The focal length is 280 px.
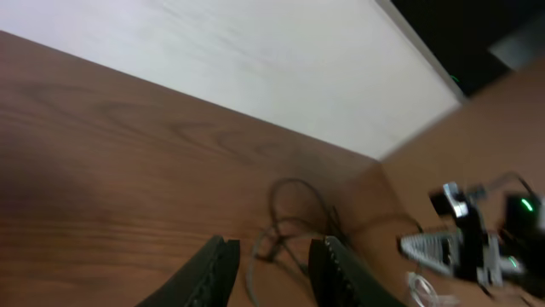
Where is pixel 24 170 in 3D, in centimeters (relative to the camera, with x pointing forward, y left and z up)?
(30.2, 27.6, -1.8)

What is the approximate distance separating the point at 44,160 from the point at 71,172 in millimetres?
30

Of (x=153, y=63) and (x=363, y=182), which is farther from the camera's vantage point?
(x=363, y=182)

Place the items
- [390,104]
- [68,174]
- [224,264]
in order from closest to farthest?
[224,264] < [68,174] < [390,104]

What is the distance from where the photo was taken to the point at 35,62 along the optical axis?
38.6cm

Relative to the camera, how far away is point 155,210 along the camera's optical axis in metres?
0.376

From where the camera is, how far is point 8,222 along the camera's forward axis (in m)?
0.268

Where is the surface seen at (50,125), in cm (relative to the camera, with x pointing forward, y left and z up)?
(34.8, 28.5, 3.6)

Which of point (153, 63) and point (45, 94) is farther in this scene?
point (153, 63)

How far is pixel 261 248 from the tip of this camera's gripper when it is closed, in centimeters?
38.7

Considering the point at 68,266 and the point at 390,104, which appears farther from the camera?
the point at 390,104

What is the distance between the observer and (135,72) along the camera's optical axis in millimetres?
496

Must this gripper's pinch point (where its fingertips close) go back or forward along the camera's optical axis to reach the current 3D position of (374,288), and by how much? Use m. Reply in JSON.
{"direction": "back", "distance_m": 0.036}

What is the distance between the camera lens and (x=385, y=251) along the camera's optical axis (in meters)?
0.740

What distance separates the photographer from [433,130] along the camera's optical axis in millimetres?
1021

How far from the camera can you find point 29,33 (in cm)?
39.5

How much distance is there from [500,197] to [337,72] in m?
0.662

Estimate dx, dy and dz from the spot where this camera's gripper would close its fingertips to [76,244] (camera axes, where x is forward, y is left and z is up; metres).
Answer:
(0.198, 0.212, -0.063)

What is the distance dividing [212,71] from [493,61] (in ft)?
3.034

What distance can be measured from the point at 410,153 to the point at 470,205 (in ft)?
2.413

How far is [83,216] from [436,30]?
855mm

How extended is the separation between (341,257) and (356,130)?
0.880m

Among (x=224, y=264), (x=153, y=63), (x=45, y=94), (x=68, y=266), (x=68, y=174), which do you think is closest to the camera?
(x=224, y=264)

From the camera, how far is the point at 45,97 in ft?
1.201

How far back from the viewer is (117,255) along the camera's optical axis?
1.029 ft

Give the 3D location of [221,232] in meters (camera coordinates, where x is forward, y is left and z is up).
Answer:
(0.428, 0.082, -0.121)

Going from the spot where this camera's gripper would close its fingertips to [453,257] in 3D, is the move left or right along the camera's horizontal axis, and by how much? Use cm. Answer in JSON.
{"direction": "right", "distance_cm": 23.3}
